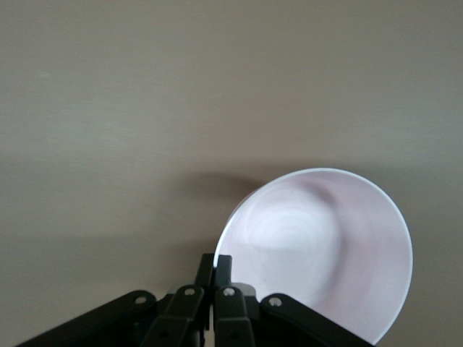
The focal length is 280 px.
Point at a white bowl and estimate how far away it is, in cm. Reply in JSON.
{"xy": [319, 236], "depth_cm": 18.9}
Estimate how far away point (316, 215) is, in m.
0.186
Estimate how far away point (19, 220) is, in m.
0.219
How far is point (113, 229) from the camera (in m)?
0.224
